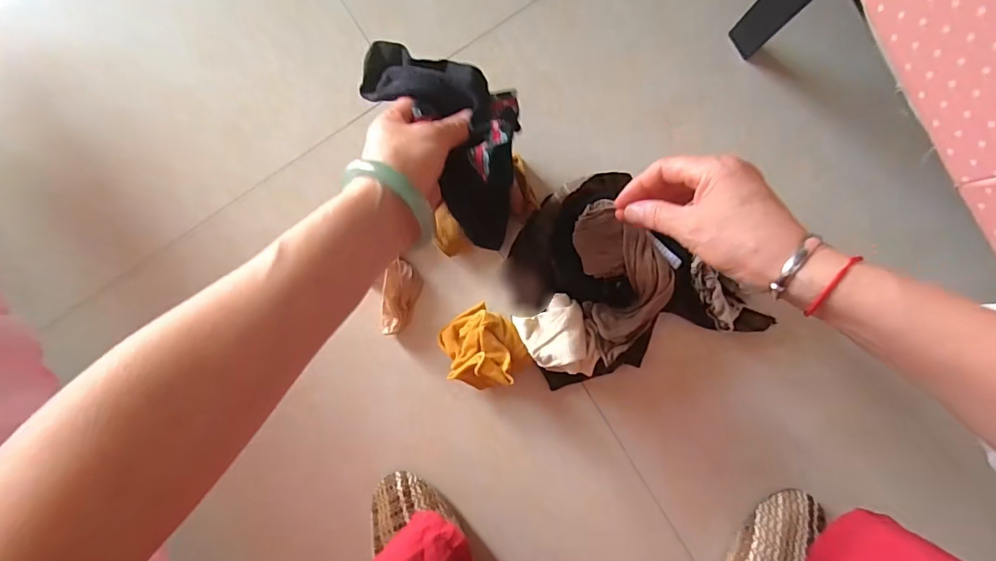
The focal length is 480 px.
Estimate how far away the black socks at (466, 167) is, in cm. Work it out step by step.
Opposite edges: (369, 47), (506, 232)
Actual size ≈ 17.6 cm
Size in pixels = √((506 − 369)² + (232 − 47)²) = 230 px
Distance = focal length × actual size / size in pixels = 480 × 17.6 / 230 = 36.7 cm
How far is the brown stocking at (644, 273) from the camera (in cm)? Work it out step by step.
Opposite edges: (594, 202), (613, 363)
Actual size ≈ 14.1 cm
Size in pixels = √((613 − 594)² + (363 − 202)²) = 162 px
Distance = focal length × actual size / size in pixels = 480 × 14.1 / 162 = 41.8 cm
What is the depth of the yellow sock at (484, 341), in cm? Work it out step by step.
Opposite edges: (468, 309), (509, 385)
Actual size ≈ 8.0 cm
Size in pixels = √((509 − 468)² + (385 − 309)²) = 86 px
Distance = focal length × actual size / size in pixels = 480 × 8.0 / 86 = 44.7 cm
